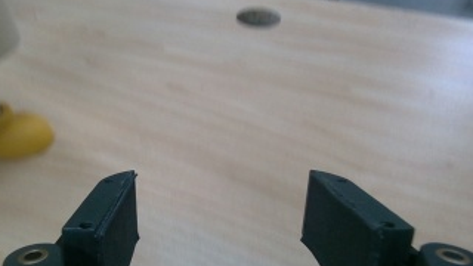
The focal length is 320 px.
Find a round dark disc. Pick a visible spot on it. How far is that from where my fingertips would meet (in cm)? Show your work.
Where the fingertips would meet: at (219, 191), depth: about 11.2 cm
Round dark disc: at (259, 18), depth: about 35.4 cm
Forward = object depth - fingertip depth = 35.4 - 11.2 = 24.2 cm
Right of the fingertips: about 6.4 cm
Down from the fingertips: about -17.8 cm
Distance = sqrt(forward^2 + right^2 + down^2) = sqrt(24.2^2 + 6.4^2 + (-17.8)^2) = 30.7 cm
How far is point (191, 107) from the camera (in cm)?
25.6
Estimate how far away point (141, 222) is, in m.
0.19
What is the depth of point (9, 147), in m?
0.22
